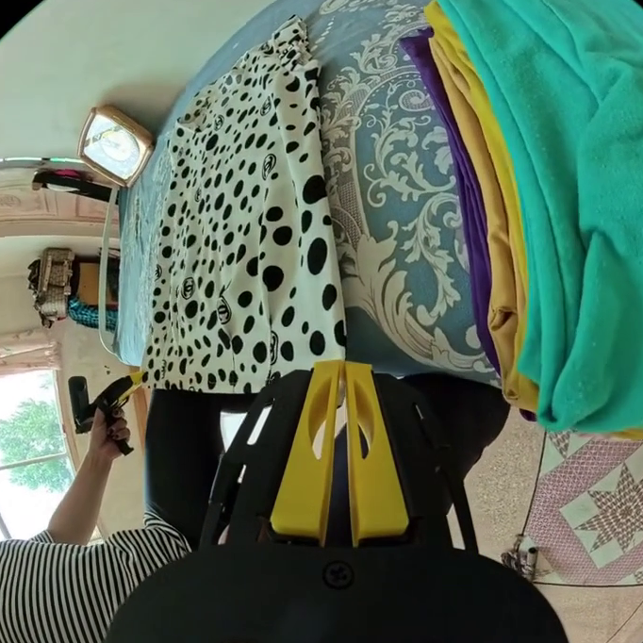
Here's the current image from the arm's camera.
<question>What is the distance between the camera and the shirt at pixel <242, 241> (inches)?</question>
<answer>15.1 inches</answer>
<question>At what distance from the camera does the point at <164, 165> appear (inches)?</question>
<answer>31.7 inches</answer>
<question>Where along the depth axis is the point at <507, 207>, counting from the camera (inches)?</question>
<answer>5.5 inches</answer>
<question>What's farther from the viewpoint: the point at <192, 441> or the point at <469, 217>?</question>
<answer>the point at <192, 441></answer>
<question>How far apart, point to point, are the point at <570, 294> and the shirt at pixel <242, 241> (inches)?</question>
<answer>15.3 inches</answer>
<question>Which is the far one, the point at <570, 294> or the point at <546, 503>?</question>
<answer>the point at <546, 503></answer>
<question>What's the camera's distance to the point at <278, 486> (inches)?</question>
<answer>2.4 inches</answer>
